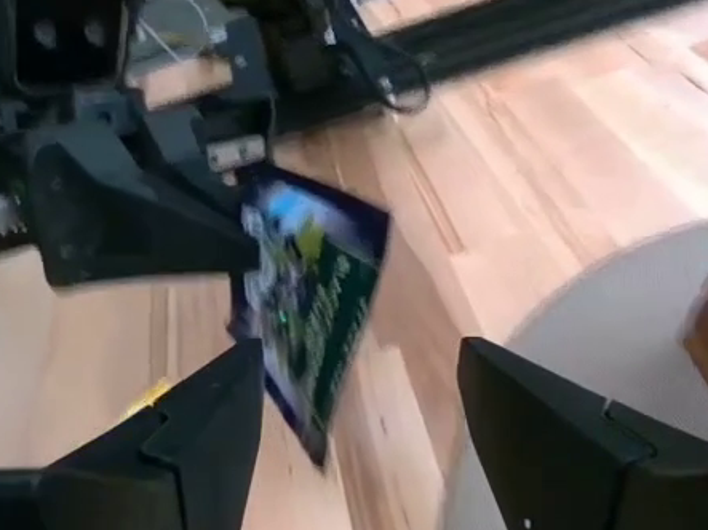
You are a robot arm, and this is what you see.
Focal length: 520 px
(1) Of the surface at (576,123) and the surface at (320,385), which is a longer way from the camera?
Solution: I'd go with the surface at (576,123).
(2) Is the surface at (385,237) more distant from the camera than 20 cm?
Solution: no
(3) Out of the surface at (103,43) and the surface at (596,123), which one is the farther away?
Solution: The surface at (596,123) is further.
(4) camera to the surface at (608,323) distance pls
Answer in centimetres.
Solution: Roughly 26.6 cm.
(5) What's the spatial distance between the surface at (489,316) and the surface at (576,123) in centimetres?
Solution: Straight line: 16.9 cm.
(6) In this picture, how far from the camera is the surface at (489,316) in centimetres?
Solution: Estimated at 28.0 cm.
